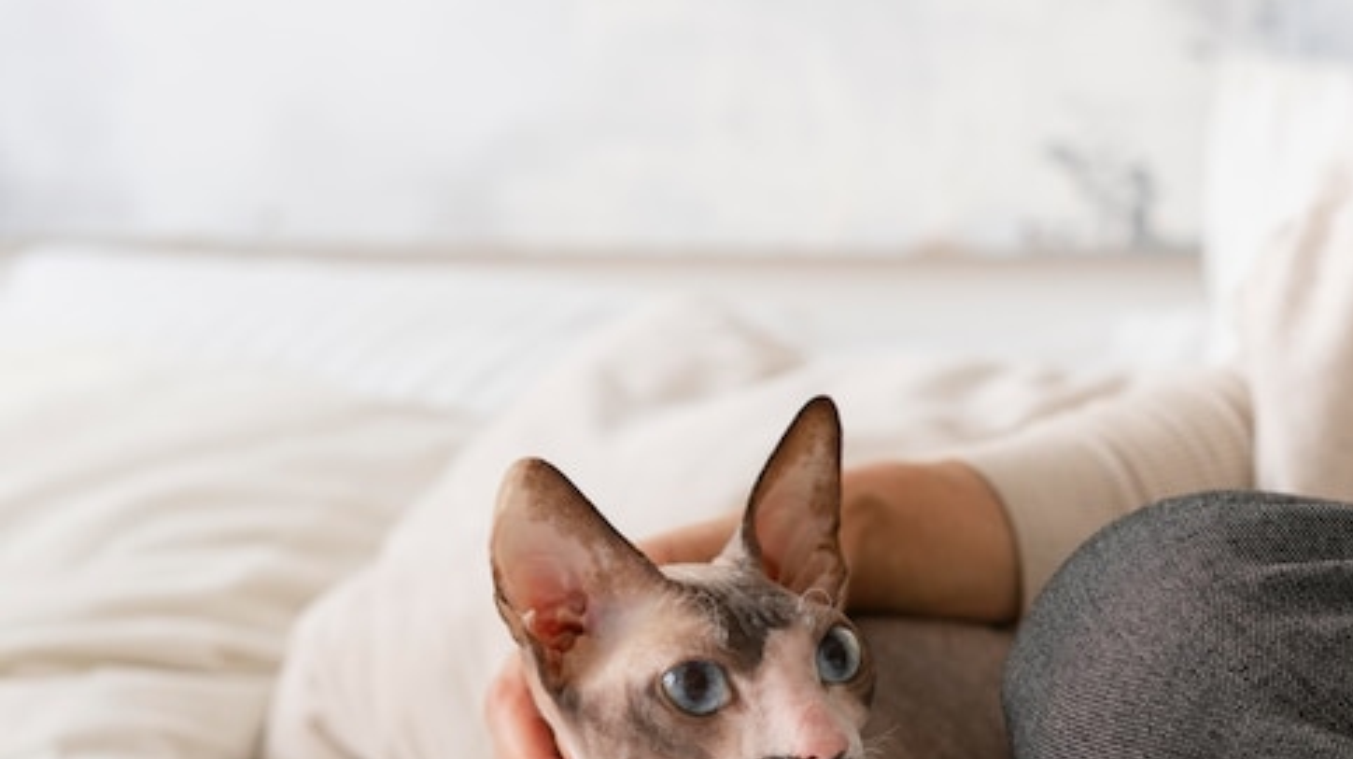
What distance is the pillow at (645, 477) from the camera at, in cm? Approx. 175.6 cm
